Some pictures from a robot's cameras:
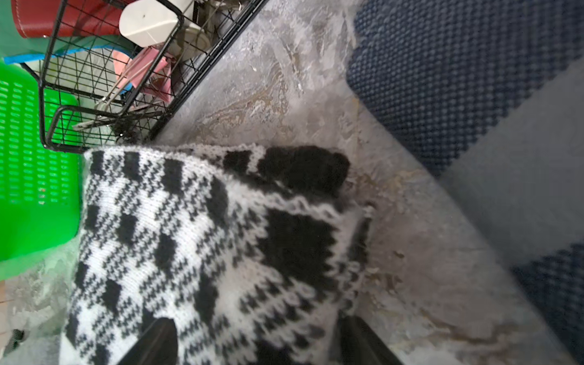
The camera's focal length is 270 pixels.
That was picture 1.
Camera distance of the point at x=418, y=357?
About 111 millimetres.
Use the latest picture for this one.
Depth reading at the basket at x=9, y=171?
About 260 millimetres.
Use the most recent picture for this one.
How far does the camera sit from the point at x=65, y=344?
About 182 millimetres.
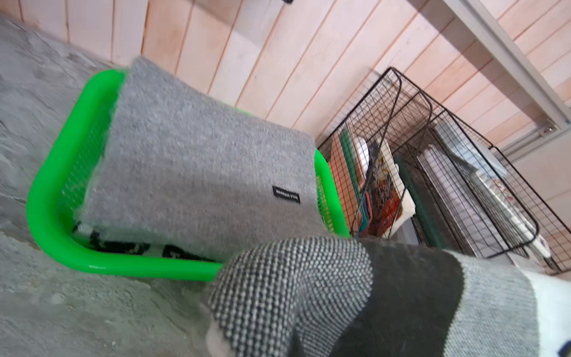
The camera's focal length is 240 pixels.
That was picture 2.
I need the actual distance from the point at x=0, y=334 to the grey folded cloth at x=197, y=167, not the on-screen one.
About 219 millimetres.
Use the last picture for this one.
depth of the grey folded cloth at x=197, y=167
About 277 millimetres.
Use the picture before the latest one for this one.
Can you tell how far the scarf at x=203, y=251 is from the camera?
About 119 millimetres.
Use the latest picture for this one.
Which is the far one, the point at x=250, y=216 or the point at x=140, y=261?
The point at x=250, y=216.
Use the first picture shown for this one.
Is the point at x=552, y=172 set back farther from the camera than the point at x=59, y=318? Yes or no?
No.
